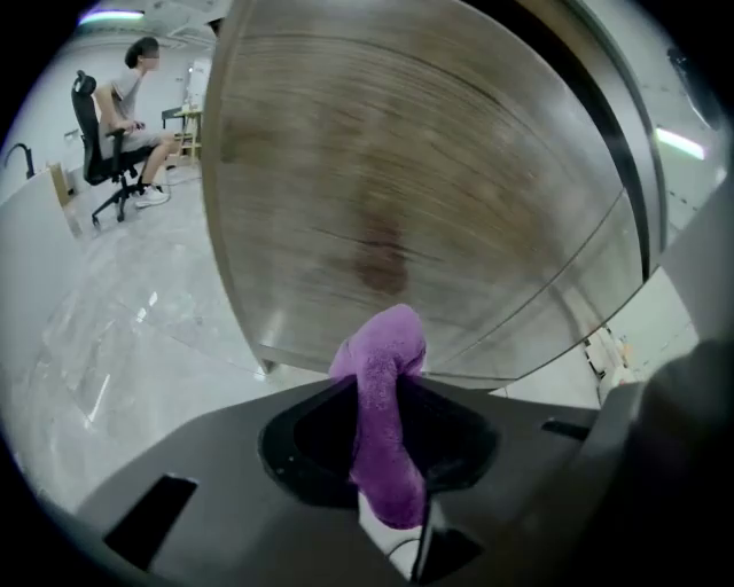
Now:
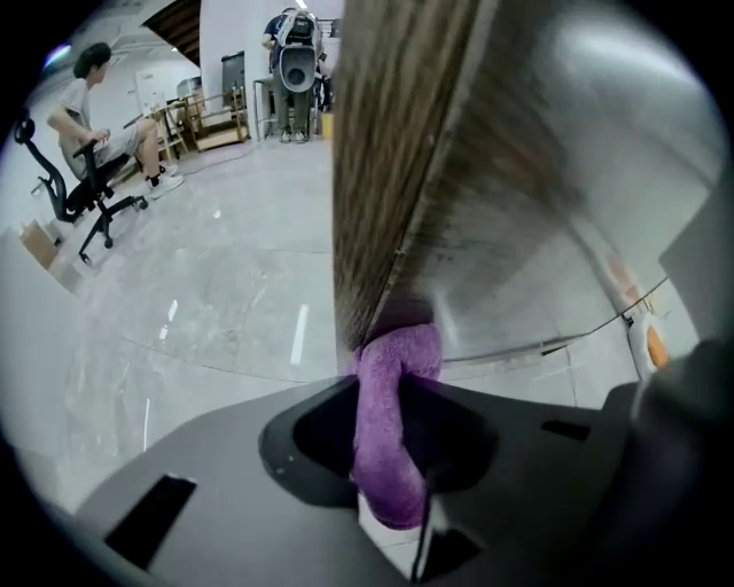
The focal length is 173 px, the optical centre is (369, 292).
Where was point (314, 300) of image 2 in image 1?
hidden
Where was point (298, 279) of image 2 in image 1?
hidden
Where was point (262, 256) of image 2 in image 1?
hidden
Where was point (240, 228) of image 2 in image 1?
hidden
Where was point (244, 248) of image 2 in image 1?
hidden
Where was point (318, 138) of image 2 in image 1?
hidden
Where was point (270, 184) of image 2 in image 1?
hidden
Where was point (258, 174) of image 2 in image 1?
hidden
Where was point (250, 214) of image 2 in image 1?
hidden
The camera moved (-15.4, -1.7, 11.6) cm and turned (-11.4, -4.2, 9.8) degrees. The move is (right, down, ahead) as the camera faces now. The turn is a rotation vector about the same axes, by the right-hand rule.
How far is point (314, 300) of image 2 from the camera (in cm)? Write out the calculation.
Match in image 1: hidden, so can't triangulate
Depth ≈ 44.8 cm
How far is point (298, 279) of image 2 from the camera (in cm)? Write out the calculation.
Match in image 1: hidden, so can't triangulate
Depth ≈ 47.8 cm
